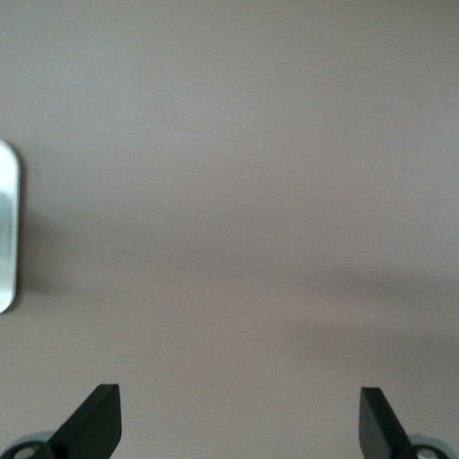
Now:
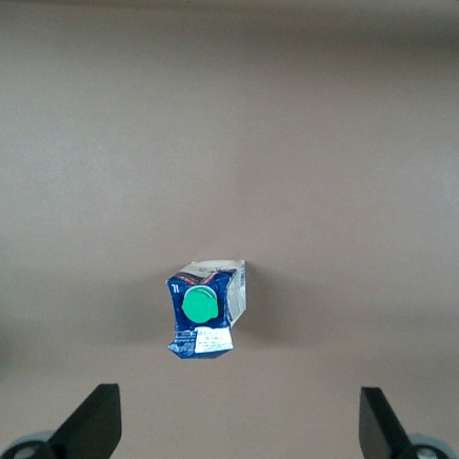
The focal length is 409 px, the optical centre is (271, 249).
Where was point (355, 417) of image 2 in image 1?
[431, 396]
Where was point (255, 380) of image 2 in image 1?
[326, 344]
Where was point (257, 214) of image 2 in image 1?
[356, 155]
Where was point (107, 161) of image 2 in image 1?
[186, 70]
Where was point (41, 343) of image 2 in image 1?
[91, 276]
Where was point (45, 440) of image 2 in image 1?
on the gripper
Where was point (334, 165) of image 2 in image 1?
[457, 106]
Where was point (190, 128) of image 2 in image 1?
[289, 40]
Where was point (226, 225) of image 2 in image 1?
[318, 164]
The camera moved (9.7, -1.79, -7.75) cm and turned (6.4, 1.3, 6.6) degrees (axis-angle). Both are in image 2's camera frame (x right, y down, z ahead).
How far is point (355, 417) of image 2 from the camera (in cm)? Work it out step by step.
Same point in image 1: (431, 396)
Lens distortion: small
Without the rotation = (431, 396) rotated by (-6.4, -1.3, -6.6) degrees = (446, 428)
Shift in x = 446 − 355 = 91 px
Pixels from centre = 446 − 271 = 175 px
Depth = (focal length × move right − pixels from centre × move ahead) ÷ shift = (409 × 9.7 − 175 × (-7.75)) ÷ 91 = (3967.3 − (-1356.25)) ÷ 91 = 5323.55 ÷ 91 = 58.5 cm
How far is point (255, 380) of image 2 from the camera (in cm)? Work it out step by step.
Same point in image 1: (326, 344)
Lens distortion: small
Without the rotation = (326, 344) rotated by (-6.4, -1.3, -6.6) degrees = (332, 386)
Shift in x = 332 − 255 = 77 px
Pixels from centre = 332 − 271 = 61 px
Depth = (focal length × move right − pixels from centre × move ahead) ÷ shift = (409 × 9.7 − 61 × (-7.75)) ÷ 77 = (3967.3 − (-472.75)) ÷ 77 = 4440.05 ÷ 77 = 57.7 cm
